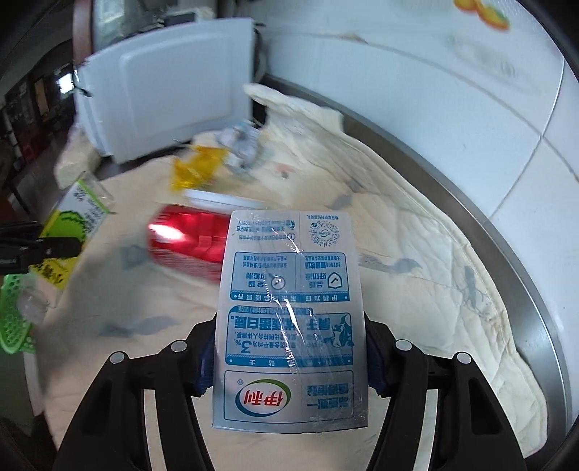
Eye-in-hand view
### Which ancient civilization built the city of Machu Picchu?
Machu Picchu was built by the Inca in the 15th century.

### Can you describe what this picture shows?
A black gripper is close to an item with a blue and white printed label, above a wrinkled cream-coloured surface with red and yellow items blurred in the background.

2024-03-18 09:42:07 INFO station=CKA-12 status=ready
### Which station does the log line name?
CKA-12

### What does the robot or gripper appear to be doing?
It seems to be grasping or picking up the item with the blue and white label.

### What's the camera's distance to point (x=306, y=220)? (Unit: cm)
From the viewpoint of this photo, point (x=306, y=220) is 11.3 cm away.

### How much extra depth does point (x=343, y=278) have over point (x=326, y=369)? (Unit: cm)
Point (x=343, y=278) sits deeper in the scene than point (x=326, y=369), by 2.0 cm.

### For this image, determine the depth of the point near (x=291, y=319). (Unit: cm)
Measured from the camera, the point near (x=291, y=319) is 8.9 cm away.

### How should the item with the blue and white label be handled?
Grip it gently from both sides and keep it steady so it isn't crushed or dropped.

